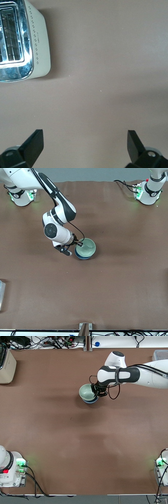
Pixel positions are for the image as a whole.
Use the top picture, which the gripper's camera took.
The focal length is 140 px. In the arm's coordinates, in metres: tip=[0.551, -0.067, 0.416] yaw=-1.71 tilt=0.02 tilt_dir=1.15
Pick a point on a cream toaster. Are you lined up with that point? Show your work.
Cream toaster: pixel (10, 38)
Spot straight below the gripper: (94, 91)
Offset right in the image ≈ -0.239 m
Offset up in the image ≈ 0.180 m
Image right, in the arm's axes = (cos(yaw), sin(yaw)) = (cos(-1.71), sin(-1.71)) = (-0.139, -0.990)
Image up, in the arm's axes = (-sin(yaw), cos(yaw)) = (0.990, -0.139)
Move = offset right × image right + offset up × image up = -0.239 × (-0.139, -0.990) + 0.180 × (0.990, -0.139) = (0.211, 0.212) m
Goal = tip + move = (0.551, -0.067) + (0.211, 0.212) = (0.762, 0.145) m
Distance to move = √(0.211² + 0.212²) = 0.299 m
Lined up (within 0.02 m)? 0.299 ≥ 0.02, so no
